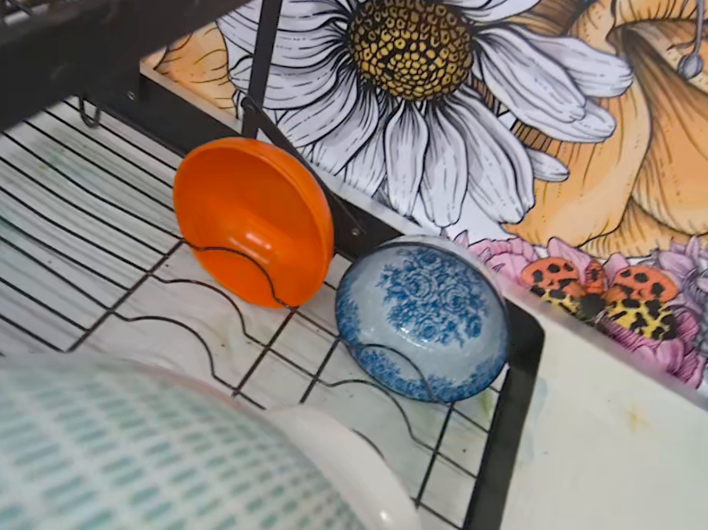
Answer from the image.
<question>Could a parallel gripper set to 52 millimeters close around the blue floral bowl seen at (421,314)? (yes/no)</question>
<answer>No</answer>
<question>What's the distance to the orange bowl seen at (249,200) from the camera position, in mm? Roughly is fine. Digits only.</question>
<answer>355</answer>
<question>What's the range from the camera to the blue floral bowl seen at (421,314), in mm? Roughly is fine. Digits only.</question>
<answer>389</answer>
